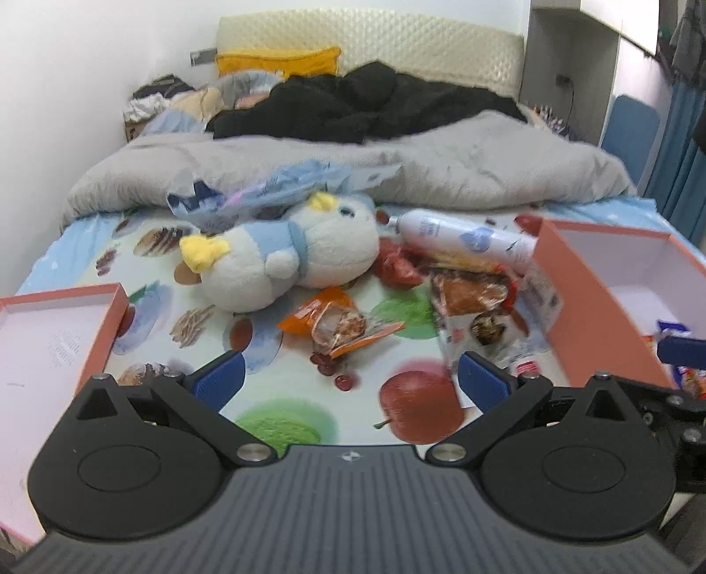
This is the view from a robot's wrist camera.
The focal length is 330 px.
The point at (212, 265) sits 32.6 cm from the camera.
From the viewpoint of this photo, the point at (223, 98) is 113.1 cm away.
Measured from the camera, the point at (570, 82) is 156.8 cm away.
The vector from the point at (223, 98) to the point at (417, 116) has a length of 86.5 cm.
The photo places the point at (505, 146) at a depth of 69.5 cm.
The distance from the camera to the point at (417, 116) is 72.7 cm.
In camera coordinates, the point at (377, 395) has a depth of 30.7 cm.
